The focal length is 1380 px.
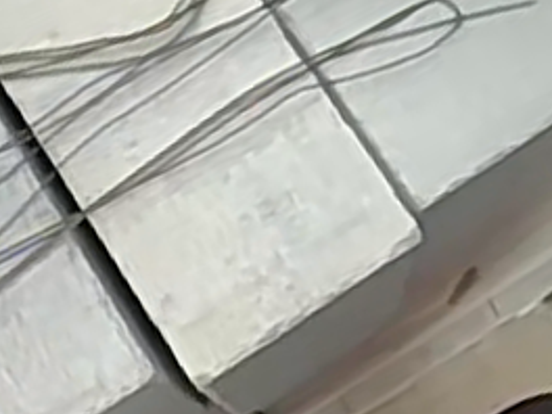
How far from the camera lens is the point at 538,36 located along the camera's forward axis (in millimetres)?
388

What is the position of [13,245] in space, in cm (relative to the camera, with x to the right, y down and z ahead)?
(-7.2, 1.1, 37.8)

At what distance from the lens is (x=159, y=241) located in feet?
1.237

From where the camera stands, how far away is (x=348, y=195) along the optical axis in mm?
378

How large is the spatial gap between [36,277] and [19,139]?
0.130 feet

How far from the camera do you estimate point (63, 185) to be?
15.08 inches

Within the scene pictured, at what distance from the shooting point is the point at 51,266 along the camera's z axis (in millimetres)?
376

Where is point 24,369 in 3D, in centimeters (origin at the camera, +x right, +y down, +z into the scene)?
(-6.7, 4.3, 37.1)

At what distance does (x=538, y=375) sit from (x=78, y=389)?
3.480ft

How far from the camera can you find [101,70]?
1.270 feet

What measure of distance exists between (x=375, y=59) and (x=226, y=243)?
2.64 inches

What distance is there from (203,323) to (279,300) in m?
0.021

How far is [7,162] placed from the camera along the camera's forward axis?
0.383 m

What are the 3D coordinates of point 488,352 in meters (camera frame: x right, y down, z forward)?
(0.210, 0.144, 1.386)

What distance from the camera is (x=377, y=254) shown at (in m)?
0.376

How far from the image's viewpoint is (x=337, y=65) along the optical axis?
1.274 feet

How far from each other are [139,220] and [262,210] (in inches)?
1.34

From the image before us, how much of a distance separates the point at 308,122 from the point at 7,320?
98mm
